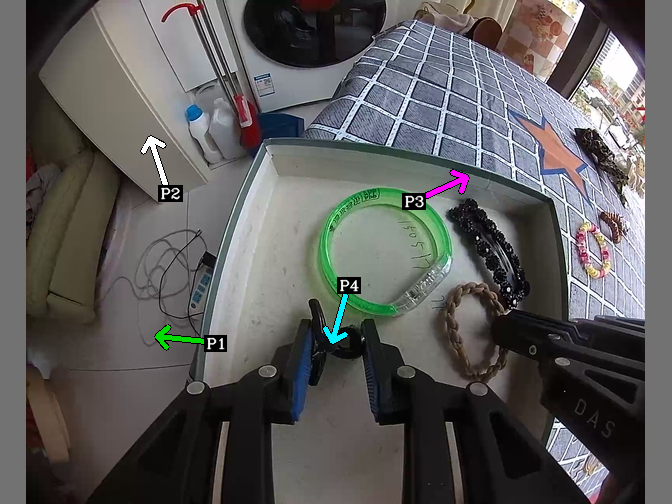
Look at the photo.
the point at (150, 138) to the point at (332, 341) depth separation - 0.399 m.
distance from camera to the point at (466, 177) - 0.133 m.
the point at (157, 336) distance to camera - 0.672 m.
